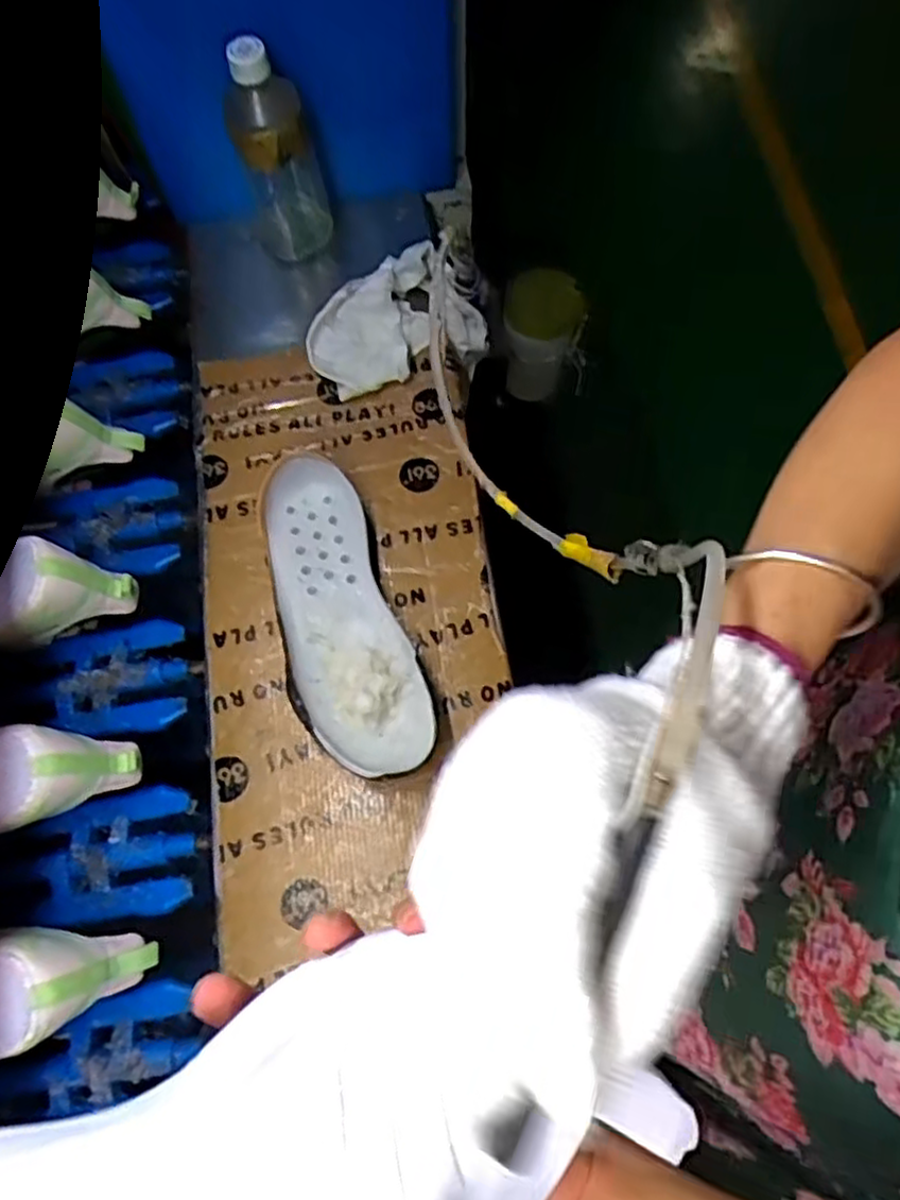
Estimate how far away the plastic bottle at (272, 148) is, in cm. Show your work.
Edges: (239, 35), (308, 260)
True size ≈ 19.4 cm
Size in the image = √((308 − 239)² + (260 − 35)²) = 235 px
Focal length ≈ 760 px
Distance = focal length × true size / size in the image = 760 × 19.4 / 235 = 62.7 cm
